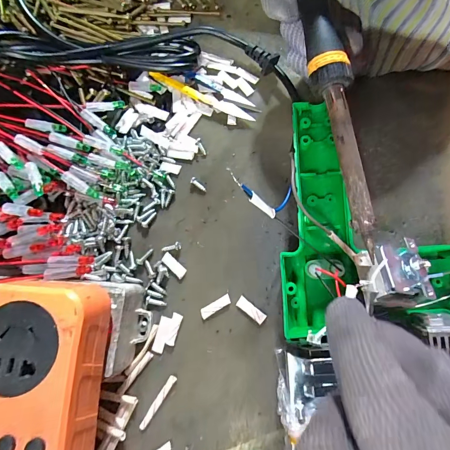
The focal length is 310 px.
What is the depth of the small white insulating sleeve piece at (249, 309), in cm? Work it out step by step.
Edge pixels: (237, 300), (264, 322)
Real size: about 2.4 cm
Size in pixels = sqrt((264 - 237)^2 + (322 - 300)^2) = 35 px
Distance = focal length * real size / size in pixels = 310 * 2.4 / 35 = 21.3 cm
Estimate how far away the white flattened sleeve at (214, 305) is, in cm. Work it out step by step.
Edge pixels: (201, 316), (230, 298)
Real size: about 2.3 cm
Size in pixels = sqrt((230 - 201)^2 + (316 - 298)^2) = 34 px
Distance = focal length * real size / size in pixels = 310 * 2.3 / 34 = 21.0 cm
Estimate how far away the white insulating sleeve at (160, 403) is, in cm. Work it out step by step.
Edge pixels: (175, 376), (140, 430)
Real size: about 4.1 cm
Size in pixels = sqrt((175 - 140)^2 + (430 - 376)^2) = 64 px
Distance = focal length * real size / size in pixels = 310 * 4.1 / 64 = 19.9 cm
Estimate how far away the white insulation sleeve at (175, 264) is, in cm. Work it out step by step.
Edge pixels: (163, 255), (184, 277)
Real size: about 2.2 cm
Size in pixels = sqrt((184 - 163)^2 + (277 - 255)^2) = 30 px
Distance = focal length * real size / size in pixels = 310 * 2.2 / 30 = 22.7 cm
